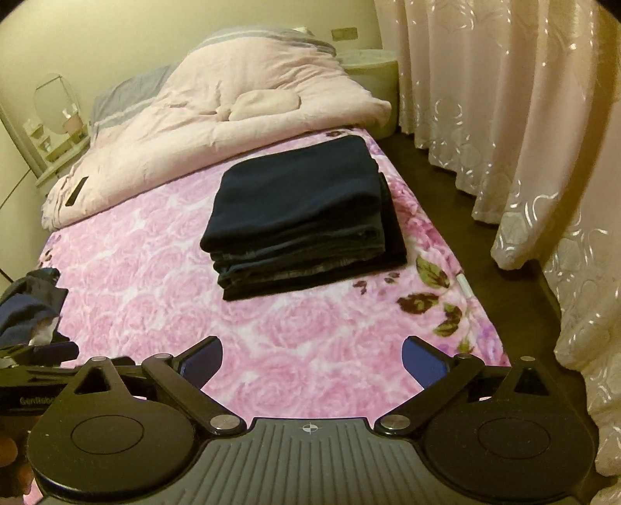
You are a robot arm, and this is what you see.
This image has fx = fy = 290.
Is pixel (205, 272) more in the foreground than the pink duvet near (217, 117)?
Yes
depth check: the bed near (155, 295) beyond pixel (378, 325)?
Yes
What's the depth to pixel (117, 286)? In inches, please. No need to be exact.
Roughly 26 inches
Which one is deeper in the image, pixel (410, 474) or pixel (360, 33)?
Pixel (360, 33)
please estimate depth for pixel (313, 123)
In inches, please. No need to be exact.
Roughly 33 inches
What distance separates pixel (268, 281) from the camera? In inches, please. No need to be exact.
Roughly 20 inches
